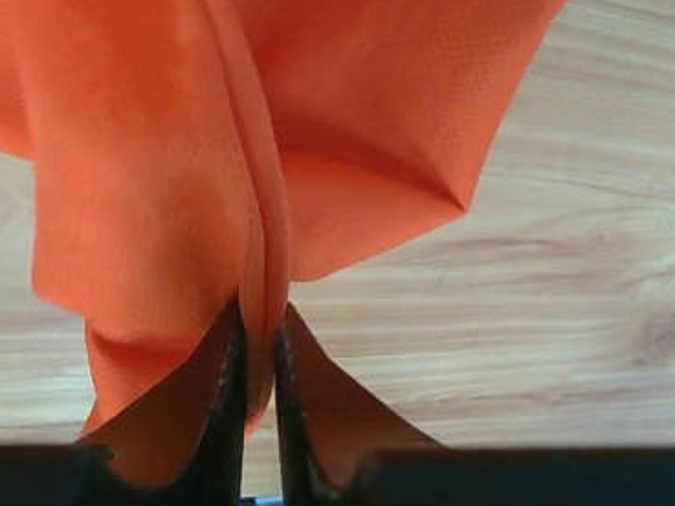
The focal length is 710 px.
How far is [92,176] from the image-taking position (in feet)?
0.469

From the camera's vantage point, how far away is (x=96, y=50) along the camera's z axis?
13.4 centimetres

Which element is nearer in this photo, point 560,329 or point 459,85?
point 459,85

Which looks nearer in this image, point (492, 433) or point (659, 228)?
point (659, 228)

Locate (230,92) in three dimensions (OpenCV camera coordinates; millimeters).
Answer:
(-21, -31, 137)

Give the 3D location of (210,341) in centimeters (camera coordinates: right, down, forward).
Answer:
(-2.1, 1.5, 11.7)

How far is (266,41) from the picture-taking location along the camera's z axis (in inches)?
6.16

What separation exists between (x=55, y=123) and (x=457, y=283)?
0.505 ft

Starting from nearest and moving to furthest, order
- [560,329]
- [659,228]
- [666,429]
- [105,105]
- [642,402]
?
[105,105] < [659,228] < [560,329] < [642,402] < [666,429]

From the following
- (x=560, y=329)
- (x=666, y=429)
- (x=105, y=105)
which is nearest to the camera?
(x=105, y=105)

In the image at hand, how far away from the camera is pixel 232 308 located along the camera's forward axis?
13.7cm

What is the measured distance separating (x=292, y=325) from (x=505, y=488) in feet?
0.310

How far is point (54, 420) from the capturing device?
0.242m

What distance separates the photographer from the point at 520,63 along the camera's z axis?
0.166m

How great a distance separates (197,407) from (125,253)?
0.067 metres

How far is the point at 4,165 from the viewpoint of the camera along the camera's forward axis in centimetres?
16.3

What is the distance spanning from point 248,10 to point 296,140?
0.107 feet

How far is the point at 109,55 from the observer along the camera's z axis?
134mm

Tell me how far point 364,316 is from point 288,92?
10.7 centimetres

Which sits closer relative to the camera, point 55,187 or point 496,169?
point 55,187

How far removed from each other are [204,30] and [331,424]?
8.1 centimetres

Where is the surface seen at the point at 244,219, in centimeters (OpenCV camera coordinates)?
(-1.9, -0.7, 14.4)

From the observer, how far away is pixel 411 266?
0.780ft
